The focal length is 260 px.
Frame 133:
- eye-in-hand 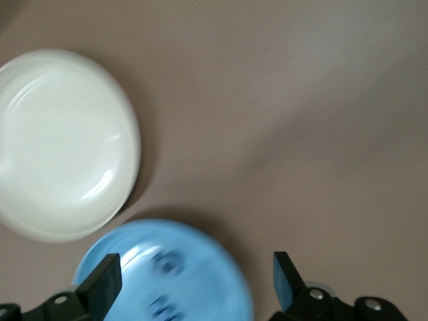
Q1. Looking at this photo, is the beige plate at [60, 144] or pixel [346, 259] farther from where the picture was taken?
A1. The beige plate at [60, 144].

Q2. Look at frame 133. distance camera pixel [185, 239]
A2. 28.7 centimetres.

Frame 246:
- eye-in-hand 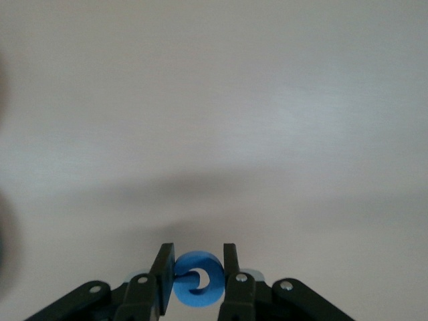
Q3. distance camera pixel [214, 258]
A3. 15.1 centimetres.

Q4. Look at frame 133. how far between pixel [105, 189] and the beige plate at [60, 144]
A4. 7.9 centimetres.

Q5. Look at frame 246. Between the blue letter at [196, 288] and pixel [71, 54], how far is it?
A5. 30.3 centimetres.

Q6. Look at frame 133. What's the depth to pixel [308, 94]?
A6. 25.5 centimetres.

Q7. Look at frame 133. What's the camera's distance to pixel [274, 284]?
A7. 14.5 centimetres.

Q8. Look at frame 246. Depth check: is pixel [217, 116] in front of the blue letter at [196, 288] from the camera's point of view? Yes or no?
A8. No.

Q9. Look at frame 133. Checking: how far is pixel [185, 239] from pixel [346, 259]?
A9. 17.1 centimetres.

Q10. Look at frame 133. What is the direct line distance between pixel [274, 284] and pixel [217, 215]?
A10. 14.4 centimetres.

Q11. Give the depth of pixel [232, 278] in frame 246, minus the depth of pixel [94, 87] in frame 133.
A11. -17.3 centimetres.

